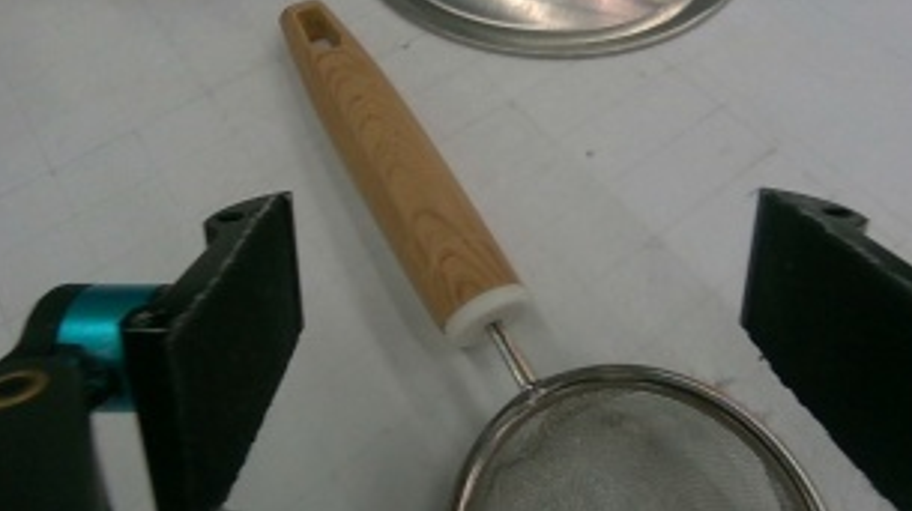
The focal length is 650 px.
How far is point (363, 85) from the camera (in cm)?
17.3
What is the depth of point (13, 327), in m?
0.157
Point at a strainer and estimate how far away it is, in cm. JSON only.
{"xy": [623, 470], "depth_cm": 13.2}
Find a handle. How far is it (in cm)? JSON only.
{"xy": [447, 252], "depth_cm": 14.1}
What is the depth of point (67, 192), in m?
0.179
